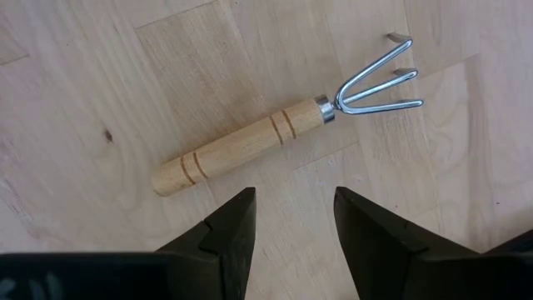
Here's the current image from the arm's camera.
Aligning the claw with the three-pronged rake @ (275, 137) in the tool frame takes 0.7 cm to the left and 1.6 cm up.
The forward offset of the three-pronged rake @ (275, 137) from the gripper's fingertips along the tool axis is 2.9 cm.
